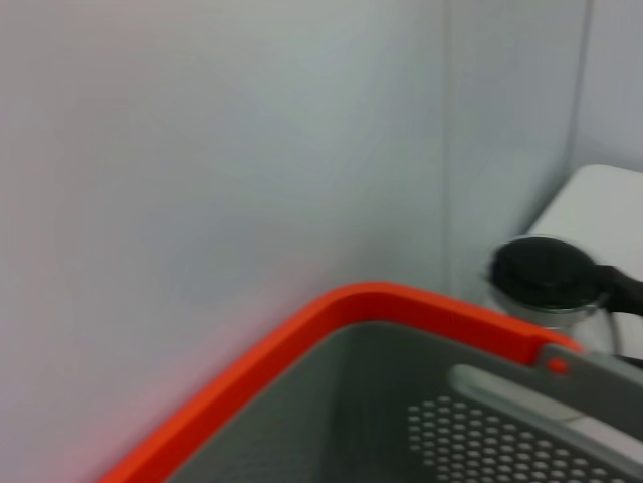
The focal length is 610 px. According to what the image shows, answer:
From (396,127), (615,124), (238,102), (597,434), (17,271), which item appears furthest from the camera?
(615,124)

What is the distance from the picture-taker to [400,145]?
15.76 inches

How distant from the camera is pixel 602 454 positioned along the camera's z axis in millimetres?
322

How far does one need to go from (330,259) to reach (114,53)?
7.49 inches

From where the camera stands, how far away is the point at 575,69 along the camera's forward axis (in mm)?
678

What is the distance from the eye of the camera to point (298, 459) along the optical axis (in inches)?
14.67

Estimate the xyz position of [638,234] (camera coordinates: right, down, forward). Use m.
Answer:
(0.330, -0.011, 0.631)

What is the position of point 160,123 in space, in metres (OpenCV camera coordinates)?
(-0.061, -0.048, 0.243)

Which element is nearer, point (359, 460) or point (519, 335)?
point (519, 335)

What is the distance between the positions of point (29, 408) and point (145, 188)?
0.098 m

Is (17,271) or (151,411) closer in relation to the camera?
(17,271)

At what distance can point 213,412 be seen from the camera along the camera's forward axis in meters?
0.300

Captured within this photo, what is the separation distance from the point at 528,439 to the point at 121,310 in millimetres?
232

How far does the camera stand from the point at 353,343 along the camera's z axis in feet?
1.191

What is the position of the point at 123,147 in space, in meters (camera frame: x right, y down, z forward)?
(-0.073, -0.037, 0.234)

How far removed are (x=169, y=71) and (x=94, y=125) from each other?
0.122 feet

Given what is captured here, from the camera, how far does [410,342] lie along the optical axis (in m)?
0.354

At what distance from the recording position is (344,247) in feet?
1.260

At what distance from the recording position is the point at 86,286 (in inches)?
9.57

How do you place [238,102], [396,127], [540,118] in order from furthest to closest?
[540,118] > [396,127] > [238,102]

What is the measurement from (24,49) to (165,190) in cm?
7.8

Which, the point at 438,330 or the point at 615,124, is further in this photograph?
the point at 615,124

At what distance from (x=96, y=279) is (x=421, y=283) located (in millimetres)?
304
